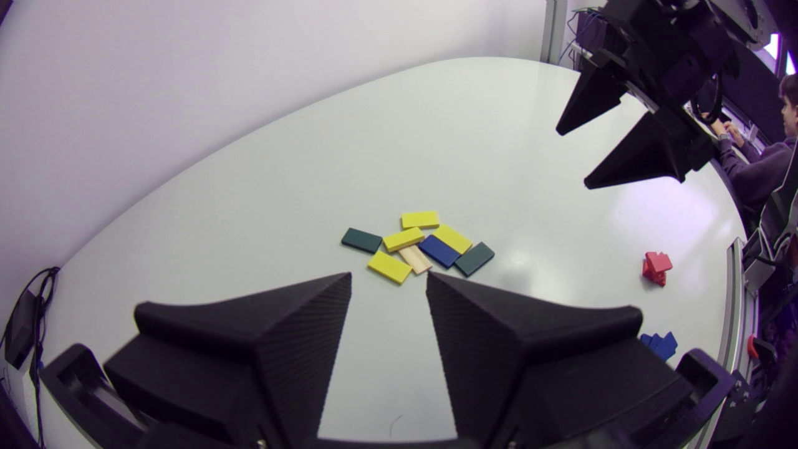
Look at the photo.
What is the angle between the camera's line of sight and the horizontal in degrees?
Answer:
49 deg
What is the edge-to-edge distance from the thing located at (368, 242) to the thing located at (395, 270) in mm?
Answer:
9 mm
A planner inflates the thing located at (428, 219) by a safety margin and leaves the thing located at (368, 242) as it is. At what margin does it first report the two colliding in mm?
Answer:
29 mm
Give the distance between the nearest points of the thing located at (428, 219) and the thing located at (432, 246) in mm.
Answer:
16 mm
